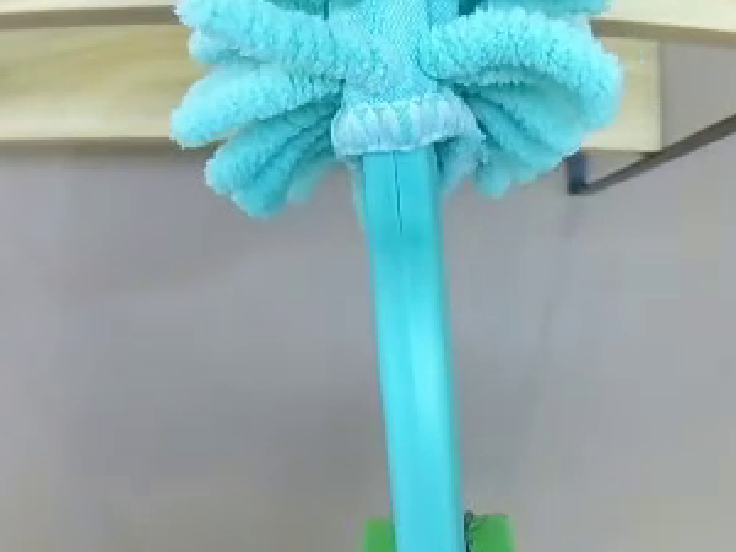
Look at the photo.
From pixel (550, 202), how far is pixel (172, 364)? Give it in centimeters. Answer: 24.7cm
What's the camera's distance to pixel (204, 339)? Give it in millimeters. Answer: 526mm
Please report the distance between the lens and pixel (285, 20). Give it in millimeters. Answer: 108mm
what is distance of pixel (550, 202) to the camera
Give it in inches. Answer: 20.8in
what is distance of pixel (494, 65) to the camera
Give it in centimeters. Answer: 11.0cm
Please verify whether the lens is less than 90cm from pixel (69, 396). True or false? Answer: True
